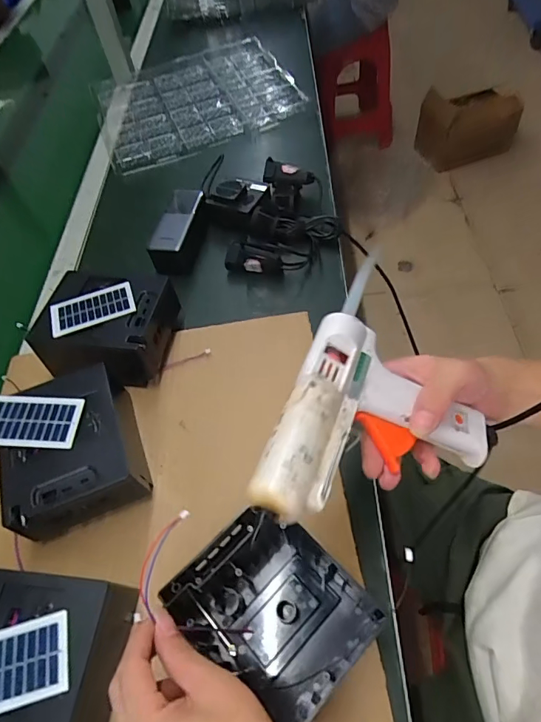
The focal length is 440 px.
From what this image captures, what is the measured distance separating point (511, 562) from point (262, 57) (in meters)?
1.075

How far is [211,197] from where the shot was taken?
650 millimetres

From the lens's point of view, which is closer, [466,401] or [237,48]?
[466,401]

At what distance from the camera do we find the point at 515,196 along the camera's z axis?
1.641 meters

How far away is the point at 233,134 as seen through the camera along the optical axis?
83.4cm

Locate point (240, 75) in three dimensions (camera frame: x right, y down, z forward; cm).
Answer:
(-6.5, -62.4, 96.0)

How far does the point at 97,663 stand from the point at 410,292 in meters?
1.530

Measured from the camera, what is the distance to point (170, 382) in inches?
21.09

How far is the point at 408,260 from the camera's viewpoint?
1.632 m

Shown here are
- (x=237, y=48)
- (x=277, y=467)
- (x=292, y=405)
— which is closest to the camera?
(x=277, y=467)

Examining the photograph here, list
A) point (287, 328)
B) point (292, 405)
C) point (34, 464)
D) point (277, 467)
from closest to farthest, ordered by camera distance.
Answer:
1. point (277, 467)
2. point (292, 405)
3. point (34, 464)
4. point (287, 328)

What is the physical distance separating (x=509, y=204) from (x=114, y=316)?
165.9 centimetres

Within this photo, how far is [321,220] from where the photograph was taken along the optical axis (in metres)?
0.635

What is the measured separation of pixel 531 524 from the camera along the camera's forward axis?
51.2cm

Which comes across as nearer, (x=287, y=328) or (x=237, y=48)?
(x=287, y=328)

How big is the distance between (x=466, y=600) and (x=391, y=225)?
56.19 inches

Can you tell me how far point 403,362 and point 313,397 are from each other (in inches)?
4.15

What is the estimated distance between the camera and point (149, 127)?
0.866 metres

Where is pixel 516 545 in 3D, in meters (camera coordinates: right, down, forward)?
(0.285, 0.213, 0.508)

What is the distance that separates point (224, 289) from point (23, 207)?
841mm

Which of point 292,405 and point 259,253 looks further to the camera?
point 259,253

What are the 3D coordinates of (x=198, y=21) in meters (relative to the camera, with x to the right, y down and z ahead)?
(-0.191, -0.899, 1.164)

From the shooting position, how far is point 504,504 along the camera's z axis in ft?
2.045
